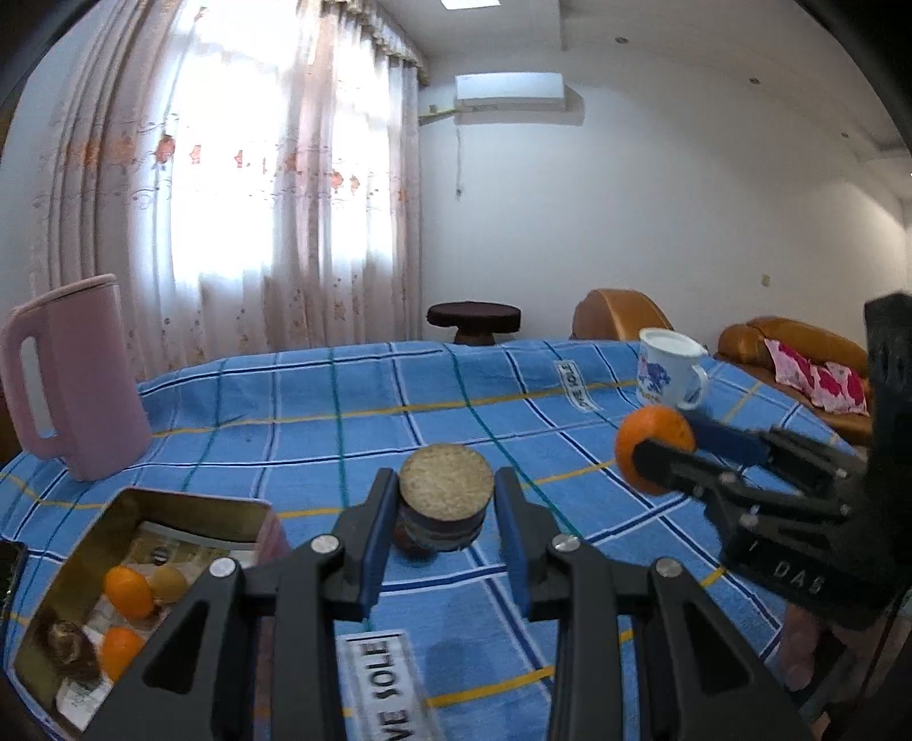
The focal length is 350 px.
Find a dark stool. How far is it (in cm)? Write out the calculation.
Position in the image: (476, 320)
Edge pixels: (430, 323), (520, 323)
Size in pixels = 520 - 430 = 90 px
True size: about 55.4 cm
Depth = focal length * true size / size in pixels = 350 * 55.4 / 90 = 215.4 cm
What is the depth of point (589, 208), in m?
2.09
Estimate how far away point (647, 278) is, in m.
2.14
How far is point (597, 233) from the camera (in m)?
2.15
